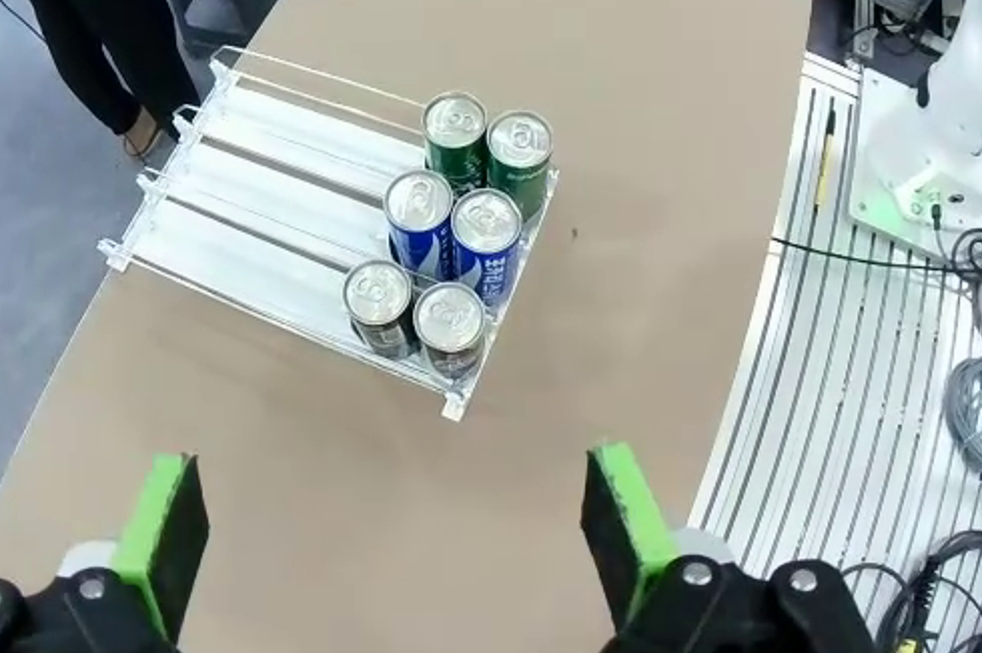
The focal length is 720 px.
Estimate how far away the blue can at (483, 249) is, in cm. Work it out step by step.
Actual span ~ 4.5 cm
Endpoints: (455, 249), (518, 249)
Span in pixels = 518 - 455 = 63 px
Depth = focal length * actual span / span in pixels = 720 * 4.5 / 63 = 51.4 cm
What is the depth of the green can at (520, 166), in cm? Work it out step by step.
Actual span ~ 4.5 cm
Endpoints: (489, 166), (548, 166)
Span in pixels = 548 - 489 = 59 px
Depth = focal length * actual span / span in pixels = 720 * 4.5 / 59 = 54.9 cm
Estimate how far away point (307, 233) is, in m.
0.68
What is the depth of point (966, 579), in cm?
58.6
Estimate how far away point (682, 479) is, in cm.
56.7
